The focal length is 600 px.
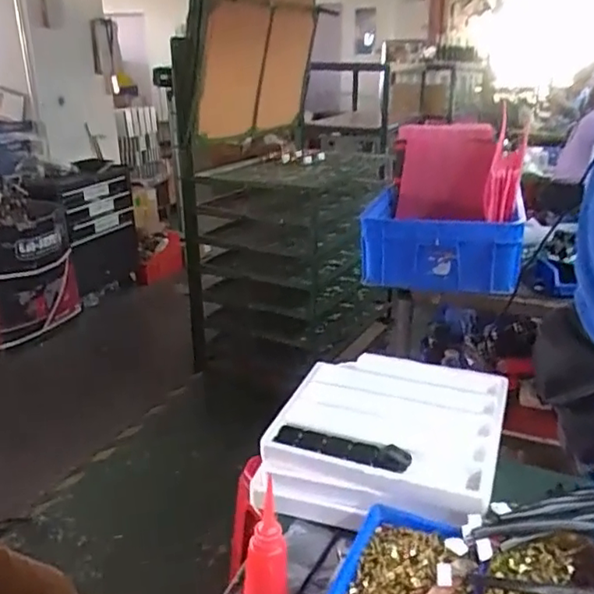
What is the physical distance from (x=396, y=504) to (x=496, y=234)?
0.962 metres

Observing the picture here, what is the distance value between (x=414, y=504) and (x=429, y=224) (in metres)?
0.952

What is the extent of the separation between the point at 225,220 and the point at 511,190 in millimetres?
1143

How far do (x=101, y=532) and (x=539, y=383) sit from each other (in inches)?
58.88

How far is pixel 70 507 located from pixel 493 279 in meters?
1.586

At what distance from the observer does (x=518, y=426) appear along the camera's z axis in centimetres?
190.4

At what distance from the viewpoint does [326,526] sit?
2.657 ft

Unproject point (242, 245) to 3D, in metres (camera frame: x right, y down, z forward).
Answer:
(-0.220, -0.205, 2.426)

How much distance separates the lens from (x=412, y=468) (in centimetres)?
81.4

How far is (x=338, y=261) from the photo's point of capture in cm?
254.2

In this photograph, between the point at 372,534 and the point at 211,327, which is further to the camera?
the point at 211,327

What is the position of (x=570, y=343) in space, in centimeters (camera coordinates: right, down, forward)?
(45.2, 7.7, 100.0)

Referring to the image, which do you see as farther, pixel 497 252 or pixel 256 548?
pixel 497 252

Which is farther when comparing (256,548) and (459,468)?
(459,468)

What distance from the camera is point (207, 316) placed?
2707 mm

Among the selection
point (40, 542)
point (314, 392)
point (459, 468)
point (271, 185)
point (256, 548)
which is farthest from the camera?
point (271, 185)

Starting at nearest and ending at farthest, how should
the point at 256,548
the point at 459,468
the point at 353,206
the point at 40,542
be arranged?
1. the point at 256,548
2. the point at 459,468
3. the point at 40,542
4. the point at 353,206

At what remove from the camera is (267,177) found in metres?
2.323

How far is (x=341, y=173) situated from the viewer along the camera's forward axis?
2529 millimetres

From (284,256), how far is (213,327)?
1.868 ft

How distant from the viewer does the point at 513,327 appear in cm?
201.8

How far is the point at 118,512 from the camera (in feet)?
6.837

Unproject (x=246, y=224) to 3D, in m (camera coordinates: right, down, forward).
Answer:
(-0.193, -0.276, 2.317)
